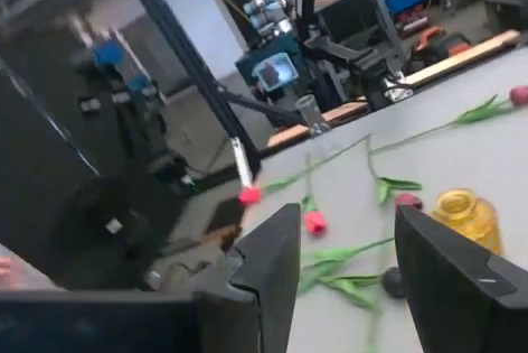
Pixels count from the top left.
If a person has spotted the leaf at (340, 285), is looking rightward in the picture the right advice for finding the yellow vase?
yes
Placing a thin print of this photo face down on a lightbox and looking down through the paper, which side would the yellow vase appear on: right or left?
left
